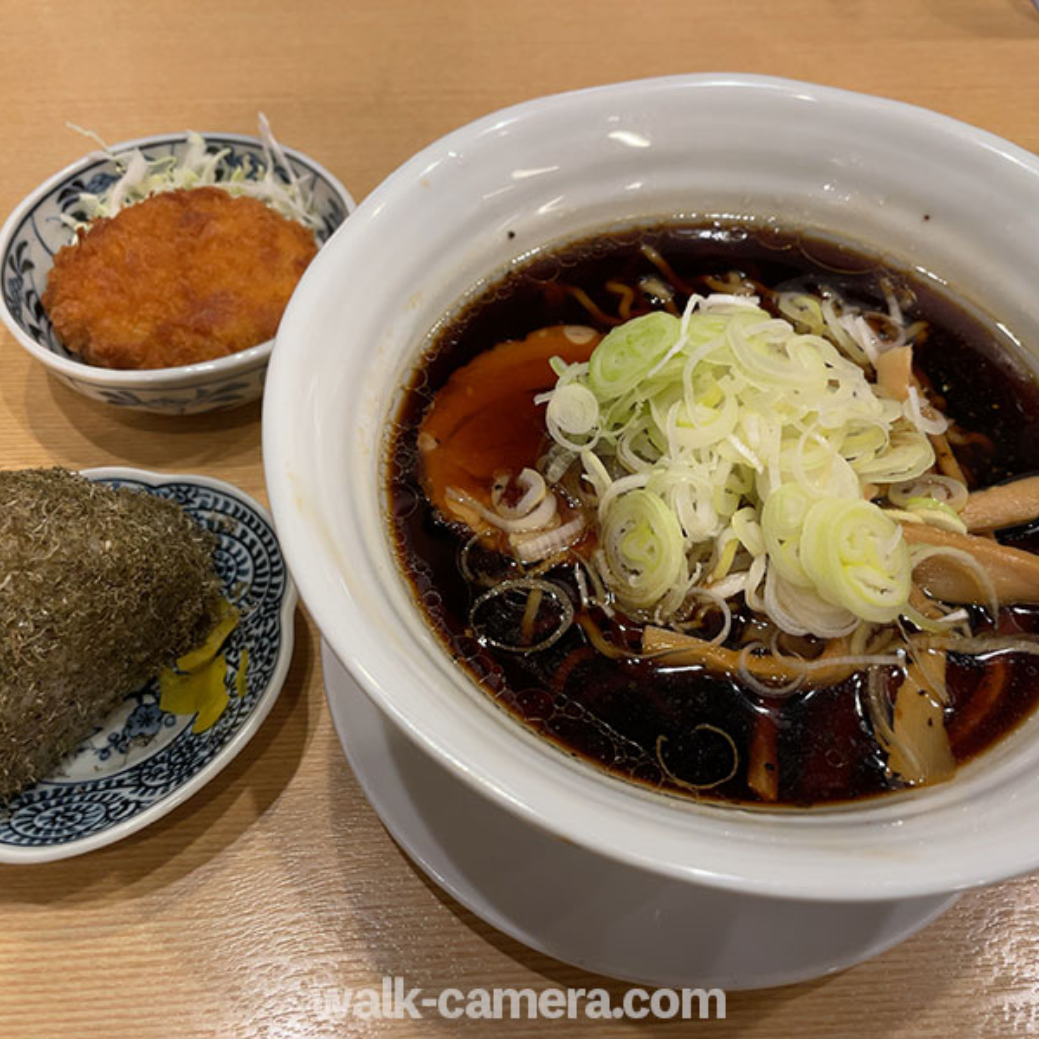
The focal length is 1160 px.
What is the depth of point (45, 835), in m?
0.276
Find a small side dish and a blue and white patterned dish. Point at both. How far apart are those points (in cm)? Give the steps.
Small side dish: at (154, 276), depth ≈ 35.4 cm
Blue and white patterned dish: at (51, 234), depth ≈ 37.9 cm
Gap in the image plane ≈ 4.6 cm
Depth gap = 37.9 − 35.4 = 2.5 cm
Distance = √(gap in the image plane² + depth gap²) = √(4.6² + 2.5²) = 5.2 cm
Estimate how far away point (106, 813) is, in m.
0.280
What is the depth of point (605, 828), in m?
0.198
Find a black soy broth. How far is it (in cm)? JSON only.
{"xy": [698, 700], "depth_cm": 26.4}
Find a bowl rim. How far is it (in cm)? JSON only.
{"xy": [134, 376], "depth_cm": 32.8}
